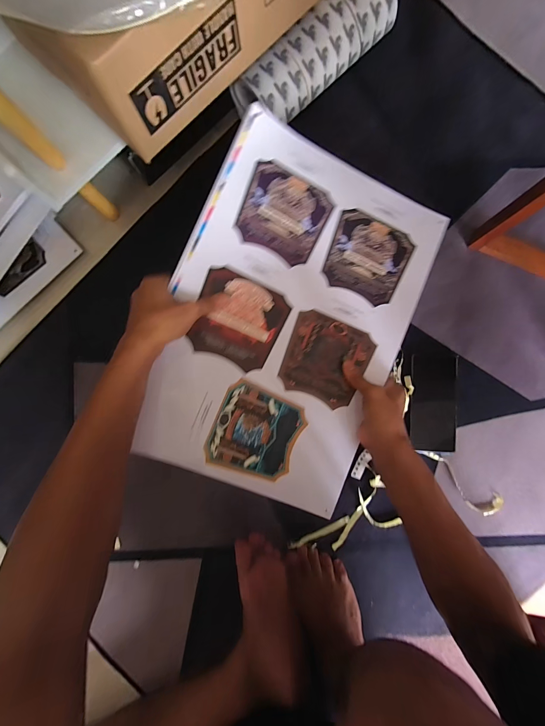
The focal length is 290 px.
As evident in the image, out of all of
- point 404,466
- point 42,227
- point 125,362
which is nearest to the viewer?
point 125,362

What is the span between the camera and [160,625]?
0.514 metres

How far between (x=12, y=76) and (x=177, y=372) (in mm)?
518

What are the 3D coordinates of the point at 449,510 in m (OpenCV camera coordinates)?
(0.218, 0.181, 0.358)

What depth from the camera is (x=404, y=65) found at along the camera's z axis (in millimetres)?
567

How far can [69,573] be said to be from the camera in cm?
23.8

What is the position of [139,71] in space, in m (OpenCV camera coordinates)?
(-0.147, -0.322, 0.322)

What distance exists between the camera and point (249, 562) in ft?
1.548

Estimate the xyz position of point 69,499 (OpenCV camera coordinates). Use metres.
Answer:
(-0.174, 0.118, 0.251)

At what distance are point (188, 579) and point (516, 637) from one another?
462 millimetres

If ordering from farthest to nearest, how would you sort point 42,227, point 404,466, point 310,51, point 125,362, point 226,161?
point 42,227 > point 310,51 > point 226,161 > point 404,466 > point 125,362

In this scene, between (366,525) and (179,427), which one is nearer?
(179,427)

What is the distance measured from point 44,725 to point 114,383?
0.243 meters

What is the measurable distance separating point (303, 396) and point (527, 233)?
51.9cm

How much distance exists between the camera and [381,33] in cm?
53.6

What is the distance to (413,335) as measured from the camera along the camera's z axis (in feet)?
1.663

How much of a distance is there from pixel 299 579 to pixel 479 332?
0.514 metres

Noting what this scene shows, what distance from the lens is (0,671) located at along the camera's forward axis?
0.667 ft

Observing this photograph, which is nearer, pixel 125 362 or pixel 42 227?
pixel 125 362

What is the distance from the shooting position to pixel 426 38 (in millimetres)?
567

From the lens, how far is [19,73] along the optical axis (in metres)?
0.440

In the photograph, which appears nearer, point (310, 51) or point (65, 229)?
point (310, 51)

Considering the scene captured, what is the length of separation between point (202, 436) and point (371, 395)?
23.5 centimetres
